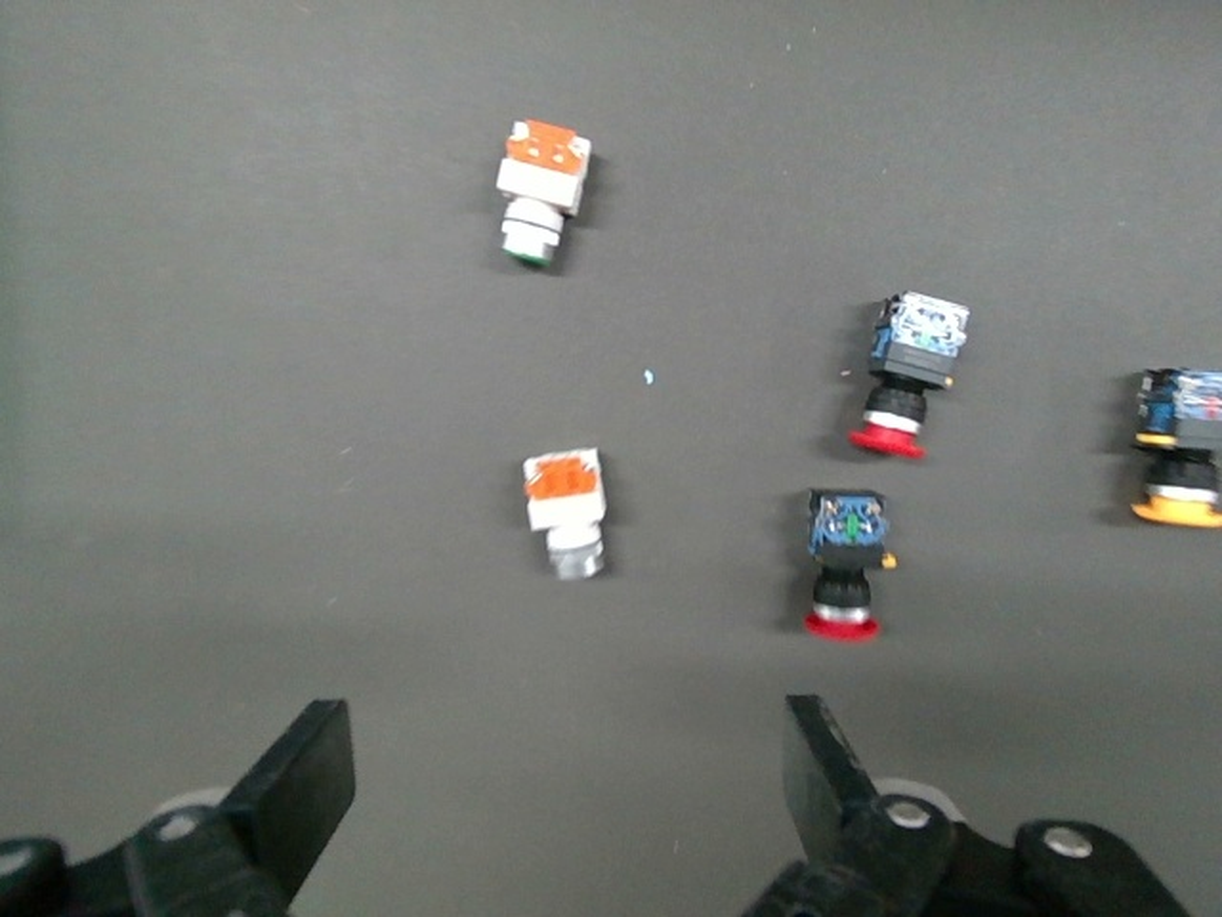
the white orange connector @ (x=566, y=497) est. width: 3.8 cm
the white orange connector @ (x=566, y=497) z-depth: 37.2 cm
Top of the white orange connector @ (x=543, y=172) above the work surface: 2.7 cm
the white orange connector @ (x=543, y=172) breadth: 4.0 cm
